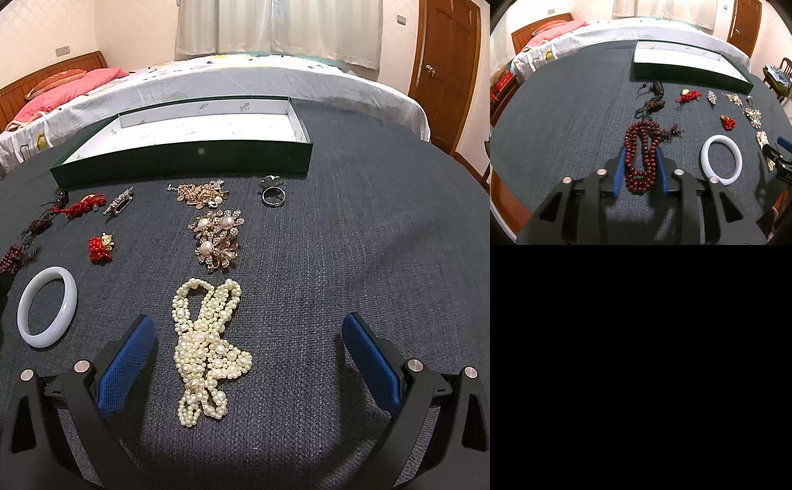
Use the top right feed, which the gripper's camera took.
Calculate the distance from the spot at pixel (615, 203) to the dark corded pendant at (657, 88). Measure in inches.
6.8in.
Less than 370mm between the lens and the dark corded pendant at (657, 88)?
Yes.
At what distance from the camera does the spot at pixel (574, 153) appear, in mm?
124mm.
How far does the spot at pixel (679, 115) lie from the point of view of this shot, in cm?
16.4cm.
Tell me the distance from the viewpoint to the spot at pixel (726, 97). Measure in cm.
20.0cm.
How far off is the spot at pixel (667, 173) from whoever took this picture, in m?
0.077m.
